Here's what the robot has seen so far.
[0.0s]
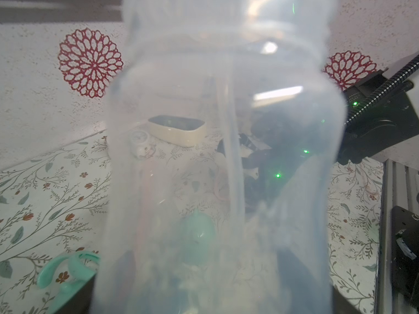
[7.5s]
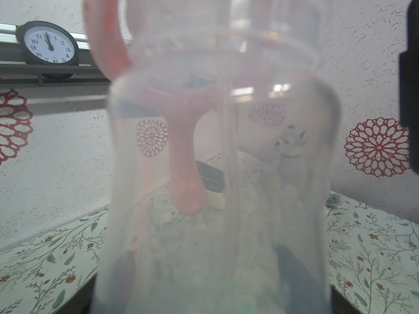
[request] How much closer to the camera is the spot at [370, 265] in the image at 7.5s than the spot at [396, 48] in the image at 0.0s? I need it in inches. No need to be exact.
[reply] 3
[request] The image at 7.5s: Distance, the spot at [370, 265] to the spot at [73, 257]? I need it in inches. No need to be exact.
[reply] 25
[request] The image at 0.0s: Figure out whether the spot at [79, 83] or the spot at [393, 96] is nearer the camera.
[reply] spot at [393, 96]
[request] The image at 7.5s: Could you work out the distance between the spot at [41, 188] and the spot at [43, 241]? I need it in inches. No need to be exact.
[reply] 5
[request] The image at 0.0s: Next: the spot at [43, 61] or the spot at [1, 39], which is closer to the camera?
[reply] spot at [1, 39]
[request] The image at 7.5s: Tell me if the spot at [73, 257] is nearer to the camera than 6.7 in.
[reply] No.
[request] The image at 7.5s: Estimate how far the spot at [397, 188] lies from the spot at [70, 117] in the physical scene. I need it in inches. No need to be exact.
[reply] 36
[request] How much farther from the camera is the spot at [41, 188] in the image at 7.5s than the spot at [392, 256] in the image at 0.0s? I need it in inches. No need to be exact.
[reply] 5
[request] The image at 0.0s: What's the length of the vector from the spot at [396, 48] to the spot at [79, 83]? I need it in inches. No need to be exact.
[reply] 33
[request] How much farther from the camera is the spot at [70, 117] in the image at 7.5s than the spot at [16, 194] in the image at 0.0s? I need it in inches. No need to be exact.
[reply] 3
